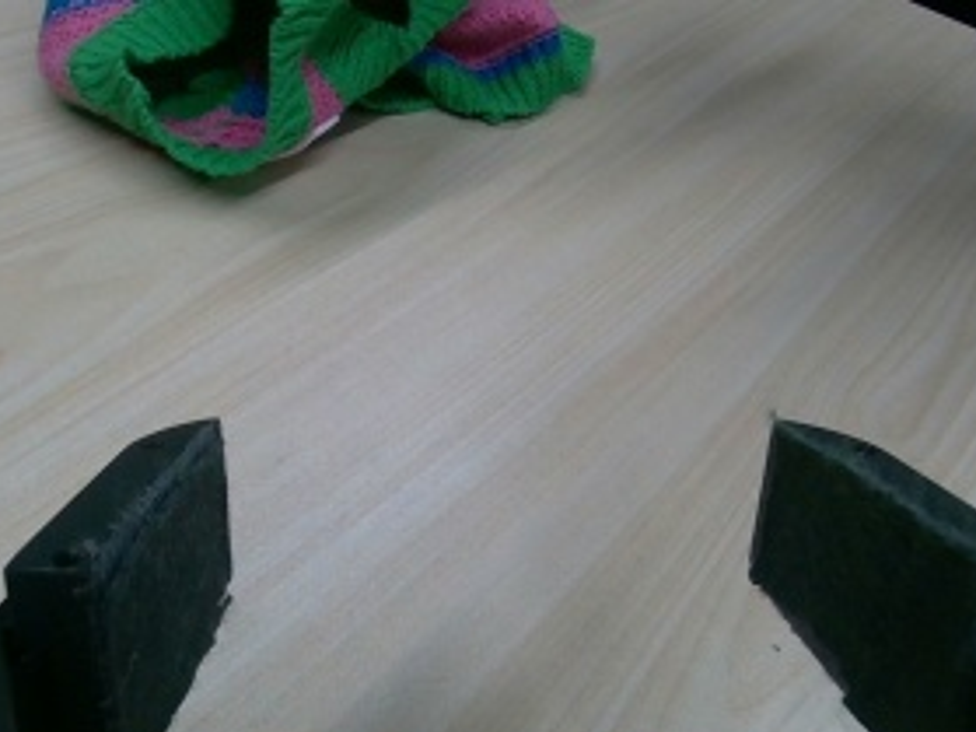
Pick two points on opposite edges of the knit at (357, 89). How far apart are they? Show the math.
True size ≈ 17.8 cm
Endpoints: (54, 89), (578, 89)
Apparent size = 578 - 54 = 524 px
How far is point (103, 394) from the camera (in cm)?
17.4
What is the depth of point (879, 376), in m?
0.211
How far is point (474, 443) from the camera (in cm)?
18.0
